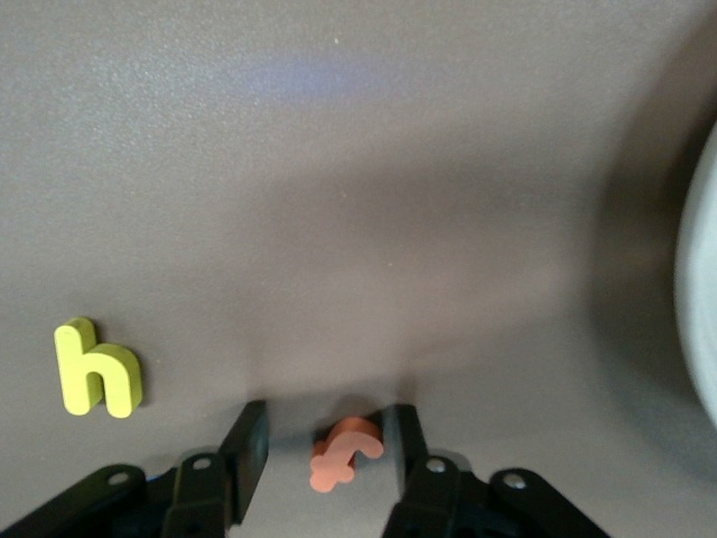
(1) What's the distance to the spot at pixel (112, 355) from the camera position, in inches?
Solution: approx. 5.6 in
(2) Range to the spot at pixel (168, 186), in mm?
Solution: approx. 133 mm
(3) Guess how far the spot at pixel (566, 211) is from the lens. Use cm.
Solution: approx. 13.3 cm
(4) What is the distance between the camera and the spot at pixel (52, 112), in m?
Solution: approx. 0.128 m
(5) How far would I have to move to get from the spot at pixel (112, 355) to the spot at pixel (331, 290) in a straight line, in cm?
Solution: approx. 7.6 cm
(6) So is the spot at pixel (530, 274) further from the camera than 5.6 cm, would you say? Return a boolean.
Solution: true
